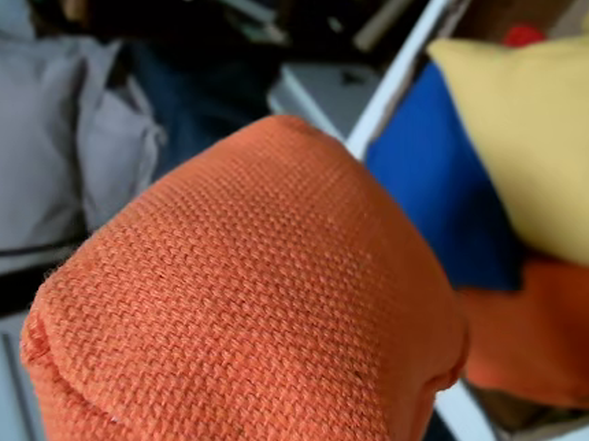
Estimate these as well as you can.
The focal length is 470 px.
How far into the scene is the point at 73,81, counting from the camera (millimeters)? 1034 millimeters
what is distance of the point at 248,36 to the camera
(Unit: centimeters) 92.1 centimeters
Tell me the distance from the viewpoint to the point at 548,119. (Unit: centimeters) 14.9 centimeters
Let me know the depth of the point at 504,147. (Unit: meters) 0.162 meters
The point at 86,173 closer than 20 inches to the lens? no
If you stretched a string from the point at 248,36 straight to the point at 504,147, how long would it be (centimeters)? 84.6 centimeters
